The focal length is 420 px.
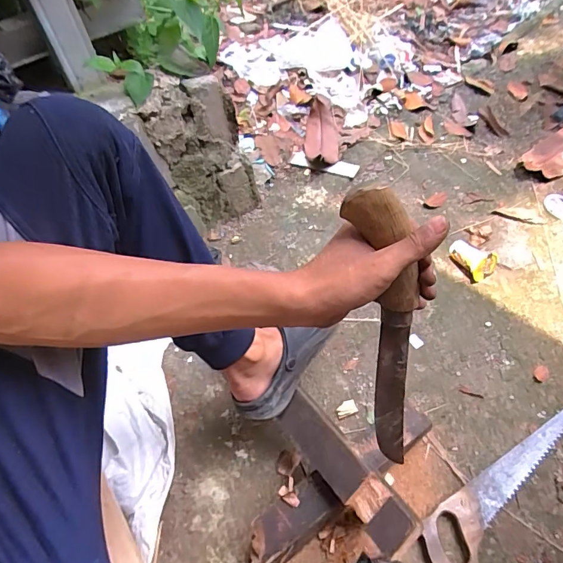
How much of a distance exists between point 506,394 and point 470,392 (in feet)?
0.217

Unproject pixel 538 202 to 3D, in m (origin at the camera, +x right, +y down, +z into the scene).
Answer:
(0.687, -0.210, 1.111)

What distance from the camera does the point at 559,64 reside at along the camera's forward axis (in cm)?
154.2

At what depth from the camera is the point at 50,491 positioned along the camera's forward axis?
1.160 feet

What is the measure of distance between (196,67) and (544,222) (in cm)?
94.3

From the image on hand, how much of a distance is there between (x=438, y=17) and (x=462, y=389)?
1.848 m

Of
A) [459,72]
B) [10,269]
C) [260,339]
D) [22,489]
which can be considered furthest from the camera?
[459,72]

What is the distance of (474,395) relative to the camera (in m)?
0.818

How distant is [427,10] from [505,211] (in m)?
1.399

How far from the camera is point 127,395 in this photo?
2.695ft

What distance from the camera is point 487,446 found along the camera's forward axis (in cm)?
75.3

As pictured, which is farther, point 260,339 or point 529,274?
point 529,274

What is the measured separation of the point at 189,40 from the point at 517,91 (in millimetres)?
1133

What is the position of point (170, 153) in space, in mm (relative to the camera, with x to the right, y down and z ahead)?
(-258, -298, 993)

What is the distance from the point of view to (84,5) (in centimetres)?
84.2

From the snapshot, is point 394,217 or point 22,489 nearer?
point 394,217

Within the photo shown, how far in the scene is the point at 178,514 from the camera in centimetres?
73.6

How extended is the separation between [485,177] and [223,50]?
105.6 cm

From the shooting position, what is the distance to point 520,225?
42.24 inches

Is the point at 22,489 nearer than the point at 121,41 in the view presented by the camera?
Yes

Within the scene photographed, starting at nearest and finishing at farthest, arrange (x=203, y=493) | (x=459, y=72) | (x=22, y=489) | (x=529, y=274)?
(x=22, y=489)
(x=203, y=493)
(x=529, y=274)
(x=459, y=72)

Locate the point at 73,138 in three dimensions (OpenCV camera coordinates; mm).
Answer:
(-177, -122, 366)

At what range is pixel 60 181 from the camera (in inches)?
14.68
